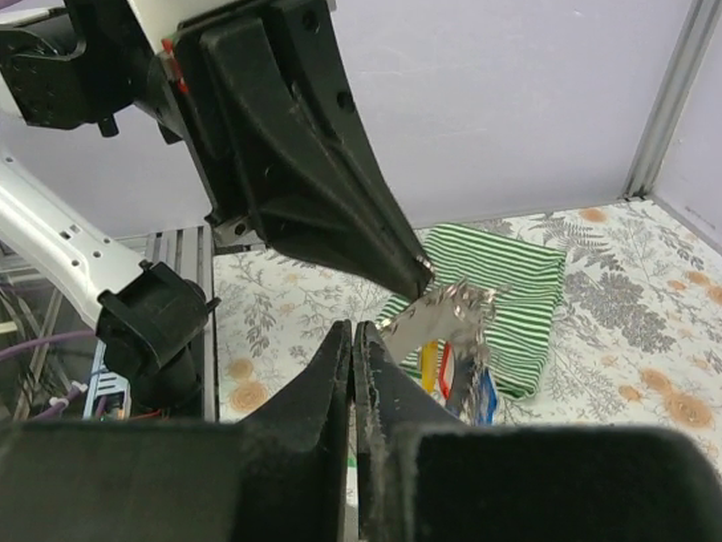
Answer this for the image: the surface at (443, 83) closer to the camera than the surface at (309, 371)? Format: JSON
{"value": false}
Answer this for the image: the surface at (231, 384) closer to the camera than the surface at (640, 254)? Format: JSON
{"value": true}
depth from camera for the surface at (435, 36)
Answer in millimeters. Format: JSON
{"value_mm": 673}
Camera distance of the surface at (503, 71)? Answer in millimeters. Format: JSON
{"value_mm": 724}
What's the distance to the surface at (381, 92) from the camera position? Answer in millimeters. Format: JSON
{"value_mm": 703}
